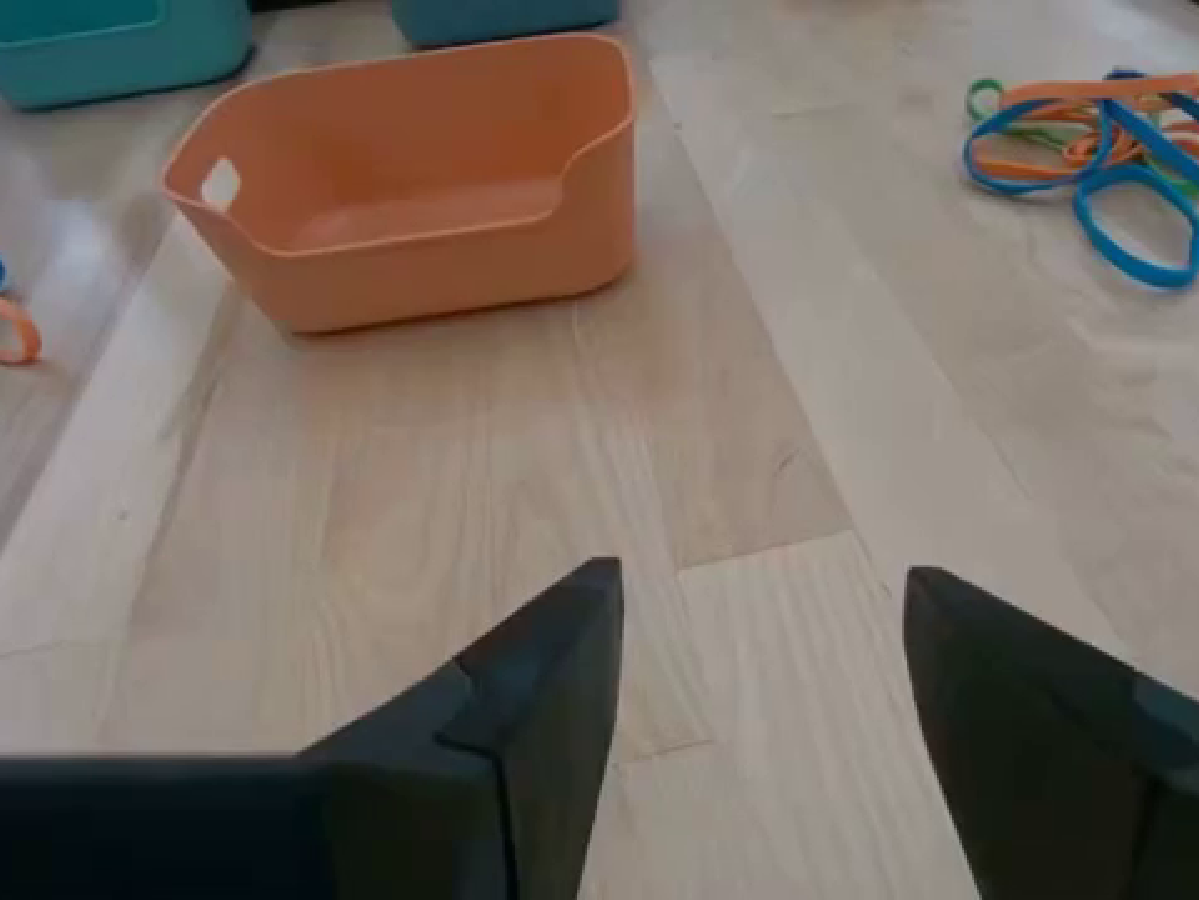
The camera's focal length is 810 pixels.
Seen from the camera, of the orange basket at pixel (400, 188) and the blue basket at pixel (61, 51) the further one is the blue basket.
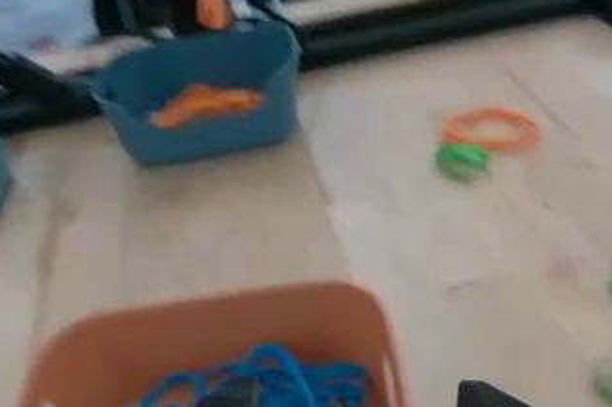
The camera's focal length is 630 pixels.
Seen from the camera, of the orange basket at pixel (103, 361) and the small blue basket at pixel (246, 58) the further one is the small blue basket.
